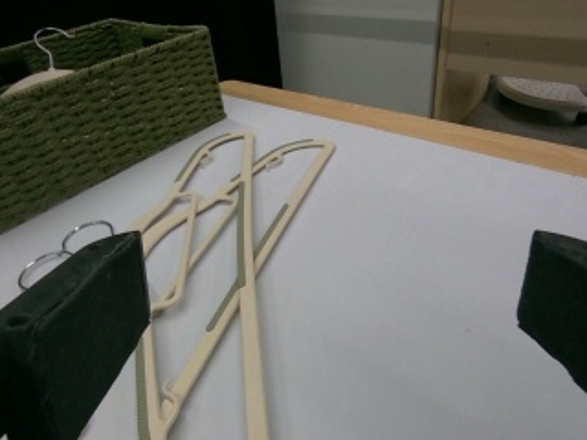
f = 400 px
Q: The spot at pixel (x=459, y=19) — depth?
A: 131.5 cm
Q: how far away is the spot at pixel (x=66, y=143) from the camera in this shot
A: 41.8 cm
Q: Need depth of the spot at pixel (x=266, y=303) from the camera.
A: 28.9 cm
